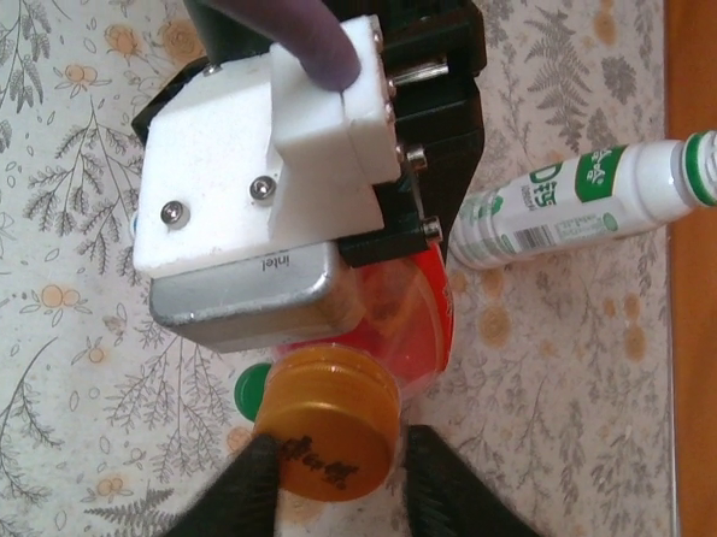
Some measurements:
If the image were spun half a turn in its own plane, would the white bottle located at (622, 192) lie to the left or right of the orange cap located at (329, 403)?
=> left
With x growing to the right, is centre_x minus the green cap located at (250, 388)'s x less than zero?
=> no
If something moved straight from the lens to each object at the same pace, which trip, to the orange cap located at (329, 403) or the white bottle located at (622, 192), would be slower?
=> the white bottle
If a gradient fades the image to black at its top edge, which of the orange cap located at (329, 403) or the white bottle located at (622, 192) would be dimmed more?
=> the white bottle
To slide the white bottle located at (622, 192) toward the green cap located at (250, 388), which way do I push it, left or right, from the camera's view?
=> left
